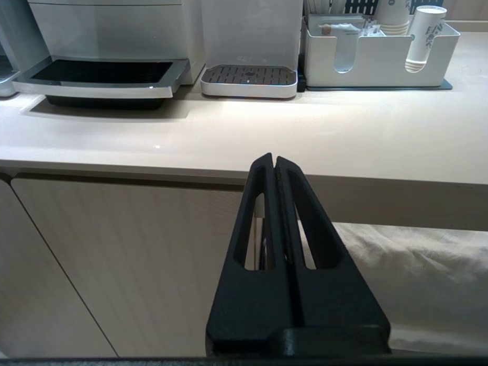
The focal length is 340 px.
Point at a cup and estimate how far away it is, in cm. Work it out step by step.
Pixel: (427, 26)
Edges: (409, 29), (435, 36)
Span in pixels = √((435 − 409)² + (36 − 29)²) = 27 px
Actual span ≈ 4.9 cm
Depth = focal length × actual span ÷ span in pixels = 340 × 4.9 ÷ 27 = 61.7 cm
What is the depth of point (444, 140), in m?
0.55
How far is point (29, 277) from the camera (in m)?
0.76
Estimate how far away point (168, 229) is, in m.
0.59
